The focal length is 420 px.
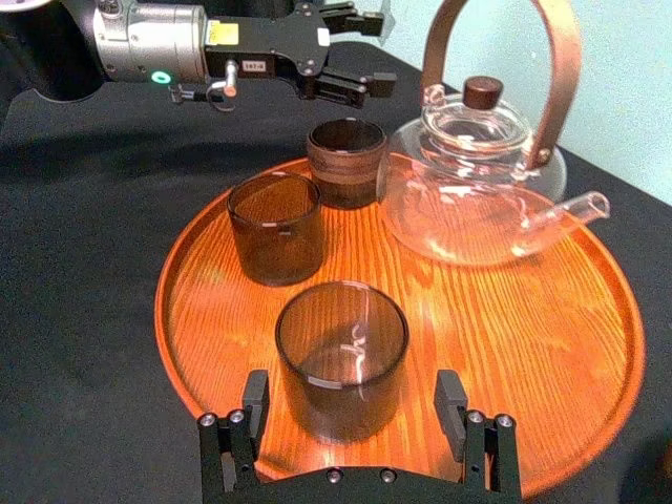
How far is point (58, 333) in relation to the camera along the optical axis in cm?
28.4

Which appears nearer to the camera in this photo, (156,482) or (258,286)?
(156,482)

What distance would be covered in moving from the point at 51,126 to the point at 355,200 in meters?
0.44

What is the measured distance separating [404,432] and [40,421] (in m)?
0.21

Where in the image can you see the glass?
(342, 352)

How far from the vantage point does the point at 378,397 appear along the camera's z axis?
0.20 metres

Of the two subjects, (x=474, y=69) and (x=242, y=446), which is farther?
(x=474, y=69)

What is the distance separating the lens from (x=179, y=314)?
0.951 ft

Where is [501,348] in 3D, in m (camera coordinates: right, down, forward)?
(0.104, 0.057, 0.264)

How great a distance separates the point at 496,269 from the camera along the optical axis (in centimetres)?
31.7

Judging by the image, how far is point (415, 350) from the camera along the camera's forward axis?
264mm

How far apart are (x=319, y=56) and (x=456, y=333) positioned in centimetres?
23.4

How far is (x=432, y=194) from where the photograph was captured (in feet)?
0.97

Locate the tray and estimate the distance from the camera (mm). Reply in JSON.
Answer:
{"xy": [503, 345], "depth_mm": 265}

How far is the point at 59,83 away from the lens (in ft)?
1.03

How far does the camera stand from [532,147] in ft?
0.83

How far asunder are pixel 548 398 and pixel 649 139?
0.984ft

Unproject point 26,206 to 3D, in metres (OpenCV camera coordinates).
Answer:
(-0.307, -0.051, 0.404)
